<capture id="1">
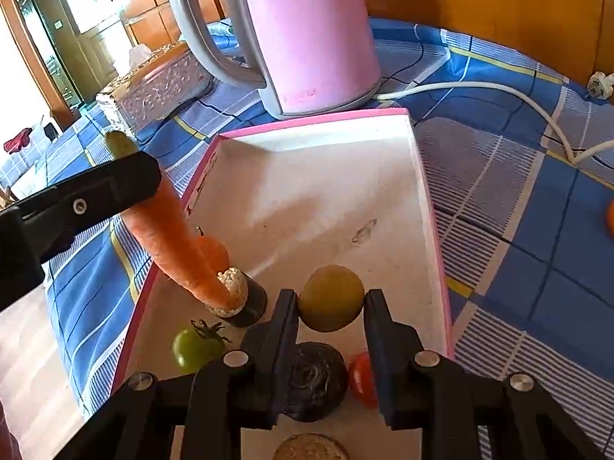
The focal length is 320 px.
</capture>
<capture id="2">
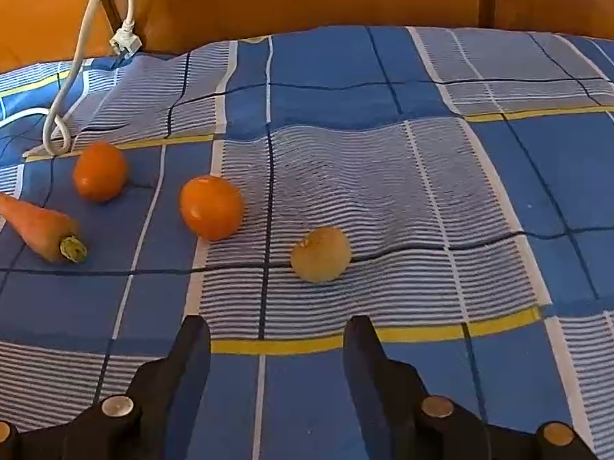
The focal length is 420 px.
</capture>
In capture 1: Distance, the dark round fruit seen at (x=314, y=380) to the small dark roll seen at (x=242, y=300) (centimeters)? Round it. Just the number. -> 6
